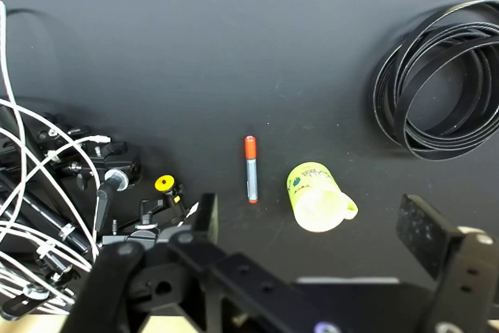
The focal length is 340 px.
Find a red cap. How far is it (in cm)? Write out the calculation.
Pixel: (250, 139)
Opposite edges: (250, 135), (250, 158)
Apparent span = 158 − 135 = 23 px
Real span ≈ 4.1 cm
Depth = focal length × real span ÷ apparent span = 340 × 4.1 ÷ 23 = 60.6 cm
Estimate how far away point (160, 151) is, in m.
0.594
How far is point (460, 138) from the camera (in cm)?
54.2
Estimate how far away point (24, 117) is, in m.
0.551
